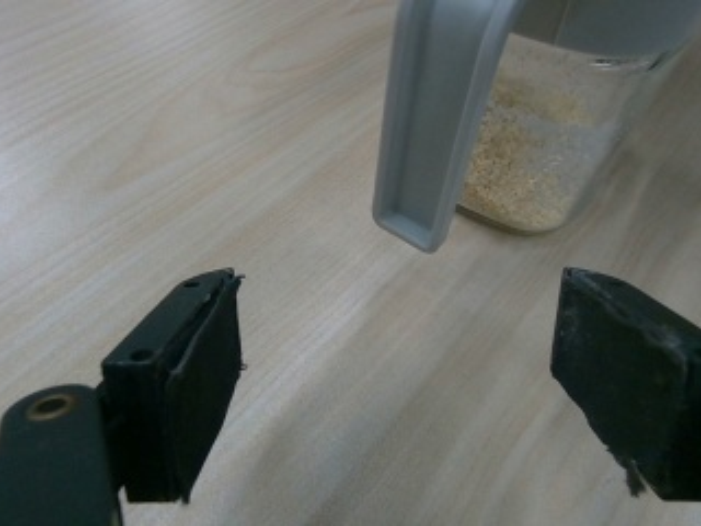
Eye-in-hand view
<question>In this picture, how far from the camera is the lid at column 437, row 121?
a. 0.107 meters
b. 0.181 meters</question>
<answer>a.</answer>
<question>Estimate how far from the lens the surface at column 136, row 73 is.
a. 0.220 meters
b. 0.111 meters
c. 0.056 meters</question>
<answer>a.</answer>
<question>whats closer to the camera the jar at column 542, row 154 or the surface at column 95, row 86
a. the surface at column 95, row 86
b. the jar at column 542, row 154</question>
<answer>b.</answer>
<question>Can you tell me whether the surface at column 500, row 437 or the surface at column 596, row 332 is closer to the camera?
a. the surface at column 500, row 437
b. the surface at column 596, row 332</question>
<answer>b.</answer>
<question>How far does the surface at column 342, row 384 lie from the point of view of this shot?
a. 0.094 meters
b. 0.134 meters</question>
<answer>b.</answer>
